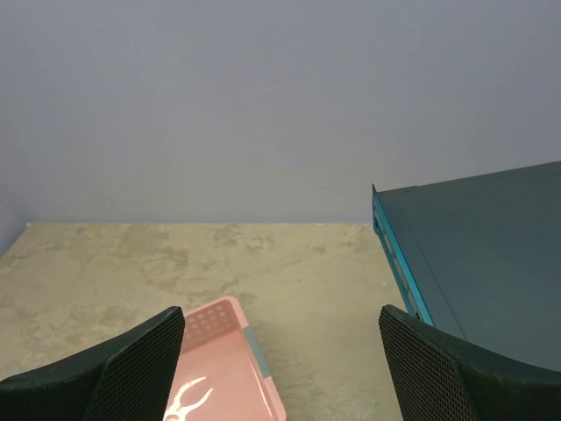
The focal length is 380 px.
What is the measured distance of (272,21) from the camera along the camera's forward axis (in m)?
0.534

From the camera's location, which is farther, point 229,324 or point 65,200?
point 65,200

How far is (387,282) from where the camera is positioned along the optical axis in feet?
2.103

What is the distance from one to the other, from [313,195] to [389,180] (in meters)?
0.145

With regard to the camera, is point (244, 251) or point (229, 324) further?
point (244, 251)

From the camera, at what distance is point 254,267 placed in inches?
27.98

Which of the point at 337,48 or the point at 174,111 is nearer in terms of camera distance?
the point at 337,48

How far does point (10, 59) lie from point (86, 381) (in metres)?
0.758

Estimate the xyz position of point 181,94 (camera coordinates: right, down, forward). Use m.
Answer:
(-0.164, -0.192, 0.635)

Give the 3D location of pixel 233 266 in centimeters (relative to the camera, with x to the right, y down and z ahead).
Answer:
(-8.8, 10.5, 72.1)

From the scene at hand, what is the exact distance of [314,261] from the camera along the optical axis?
0.701 m

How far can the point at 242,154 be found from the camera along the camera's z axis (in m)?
0.696

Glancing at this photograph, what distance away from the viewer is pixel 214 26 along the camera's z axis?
553 millimetres

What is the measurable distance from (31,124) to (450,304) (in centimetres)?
78.7

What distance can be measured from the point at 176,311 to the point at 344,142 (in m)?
0.552

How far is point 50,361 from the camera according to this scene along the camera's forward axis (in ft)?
2.064

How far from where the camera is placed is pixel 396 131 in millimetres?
615
